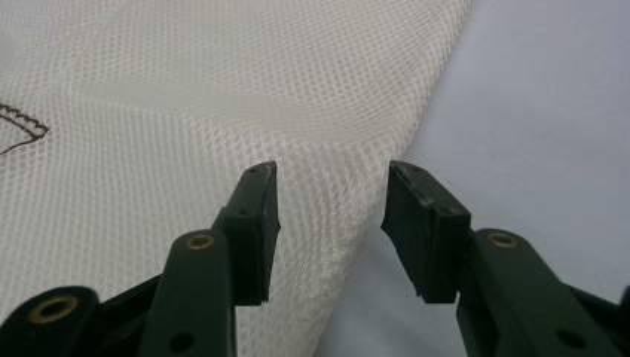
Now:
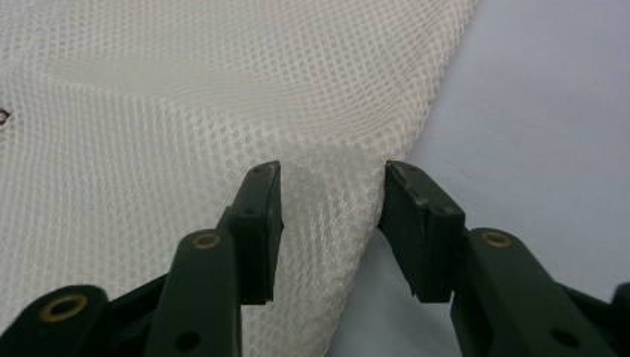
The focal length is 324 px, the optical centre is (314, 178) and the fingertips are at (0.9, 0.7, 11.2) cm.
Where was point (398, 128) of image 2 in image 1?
[391, 136]
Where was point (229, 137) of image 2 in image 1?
[242, 144]
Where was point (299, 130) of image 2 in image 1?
[303, 137]
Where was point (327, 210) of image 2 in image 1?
[326, 212]
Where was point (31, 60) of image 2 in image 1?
[68, 82]
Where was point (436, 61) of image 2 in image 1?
[422, 83]
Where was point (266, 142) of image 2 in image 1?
[274, 147]
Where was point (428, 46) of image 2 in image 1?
[416, 70]
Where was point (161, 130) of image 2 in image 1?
[182, 140]
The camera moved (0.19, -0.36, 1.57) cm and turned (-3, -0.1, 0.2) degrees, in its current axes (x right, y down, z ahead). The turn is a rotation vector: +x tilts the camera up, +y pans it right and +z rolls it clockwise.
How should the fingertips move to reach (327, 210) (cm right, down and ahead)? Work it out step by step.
Match in image 1: (326, 212)
Lens distortion: small
With the camera's turn undone = (326, 212) rotated by (3, 0.1, -0.2) degrees = (327, 195)
Shift in y = 195 - 210 = -15 px
Pixels from centre = 195 - 178 = 17 px
Depth = (focal length * move down - pixels from centre * move ahead) / shift = (324 * (-0.36) - 17 * 1.57) / (-15) = (-116.64 - 26.69) / (-15) = -143.33 / (-15) = 9.6 cm
Right of the camera = (x - centre x) * depth / focal length = (327 - 314) * 9.6 / 324 = 0.4 cm
Down from the camera = (y - centre y) * depth / focal length = (210 - 178) * 9.6 / 324 = 0.9 cm
Offset = (right, down, depth) - fingertips = (0.4, 0.9, 9.6) - (0.9, 0.7, 11.2) = (-0.5, 0.2, -1.6) cm
Between the fingers? yes
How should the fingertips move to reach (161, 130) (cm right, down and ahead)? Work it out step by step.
Match in image 1: (182, 140)
Lens distortion: small
With the camera's turn undone = (182, 140) rotated by (3, 0.1, -0.2) degrees = (182, 123)
Shift in x = 182 - 161 = 21 px
Pixels from centre = 182 - 314 = -132 px
Depth = (focal length * move right - pixels from centre * move ahead) / shift = (324 * 0.19 - (-132) * 1.57) / 21 = (61.56 - (-207.24)) / 21 = 268.8 / 21 = 12.8 cm
Right of the camera = (x - centre x) * depth / focal length = (161 - 314) * 12.8 / 324 = -6.0 cm
Down from the camera = (y - centre y) * depth / focal length = (130 - 178) * 12.8 / 324 = -1.9 cm
Offset = (right, down, depth) - fingertips = (-6.0, -1.9, 12.8) - (0.9, 0.7, 11.2) = (-6.9, -2.6, 1.6) cm
Between the fingers? no
